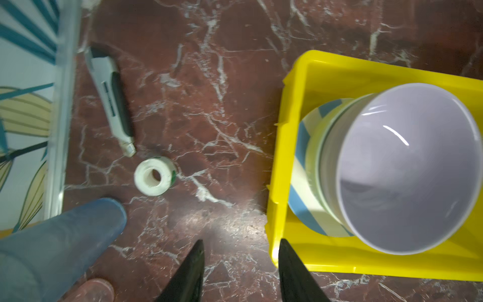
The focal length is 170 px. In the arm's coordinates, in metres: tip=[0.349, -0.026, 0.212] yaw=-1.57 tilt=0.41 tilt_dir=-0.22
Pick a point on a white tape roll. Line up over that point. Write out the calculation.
White tape roll: pixel (151, 187)
Where the gripper would land: (228, 173)
Offset right in the image ~ -0.118 m
Offset up in the image ~ -0.013 m
Image right, in the arm's axes = (cos(yaw), sin(yaw)) = (cos(-1.57), sin(-1.57)) = (0.001, -1.000)
Image up, in the arm's axes = (-sin(yaw), cos(yaw)) = (1.000, 0.001)
Move = offset right * image right + offset up * image up = -0.118 * (0.001, -1.000) + (-0.013) * (1.000, 0.001) = (-0.013, 0.118) m
Target = tip + move = (0.349, -0.026) + (-0.013, 0.118) = (0.336, 0.092) m
Distance to move = sqrt((-0.013)**2 + 0.118**2) = 0.119 m
Already lined up (within 0.02 m)? 0.119 >= 0.02, so no
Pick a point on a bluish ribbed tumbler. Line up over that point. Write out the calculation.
Bluish ribbed tumbler: pixel (47, 254)
Where the gripper would land: (228, 173)
Offset right in the image ~ -0.179 m
Offset up in the image ~ -0.048 m
Image right, in the arm's axes = (cos(yaw), sin(yaw)) = (cos(-1.57), sin(-1.57)) = (0.001, -1.000)
Image up, in the arm's axes = (-sin(yaw), cos(yaw)) = (1.000, 0.001)
Move = offset right * image right + offset up * image up = -0.179 * (0.001, -1.000) + (-0.048) * (1.000, 0.001) = (-0.048, 0.179) m
Target = tip + move = (0.349, -0.026) + (-0.048, 0.179) = (0.301, 0.153) m
Distance to move = sqrt((-0.048)**2 + 0.179**2) = 0.185 m
Already lined up (within 0.02 m)? 0.185 >= 0.02, so no
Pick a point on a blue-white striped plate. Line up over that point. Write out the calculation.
Blue-white striped plate: pixel (306, 206)
Where the gripper would land: (228, 173)
Offset right in the image ~ 0.119 m
Offset up in the image ~ -0.044 m
Image right, in the arm's axes = (cos(yaw), sin(yaw)) = (cos(-1.57), sin(-1.57)) = (0.001, -1.000)
Image up, in the arm's axes = (-sin(yaw), cos(yaw)) = (1.000, 0.001)
Move = offset right * image right + offset up * image up = 0.119 * (0.001, -1.000) + (-0.044) * (1.000, 0.001) = (-0.044, -0.119) m
Target = tip + move = (0.349, -0.026) + (-0.044, -0.119) = (0.305, -0.145) m
Distance to move = sqrt((-0.044)**2 + (-0.119)**2) = 0.127 m
Already lined up (within 0.02 m)? 0.127 >= 0.02, so no
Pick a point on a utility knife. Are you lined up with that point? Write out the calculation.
Utility knife: pixel (101, 64)
Where the gripper would land: (228, 173)
Offset right in the image ~ -0.184 m
Offset up in the image ~ 0.157 m
Image right, in the arm's axes = (cos(yaw), sin(yaw)) = (cos(-1.57), sin(-1.57)) = (0.001, -1.000)
Image up, in the arm's axes = (-sin(yaw), cos(yaw)) = (1.000, 0.001)
Move = offset right * image right + offset up * image up = -0.184 * (0.001, -1.000) + 0.157 * (1.000, 0.001) = (0.157, 0.184) m
Target = tip + move = (0.349, -0.026) + (0.157, 0.184) = (0.506, 0.158) m
Distance to move = sqrt(0.157**2 + 0.184**2) = 0.242 m
Lined up (within 0.02 m)? 0.242 >= 0.02, so no
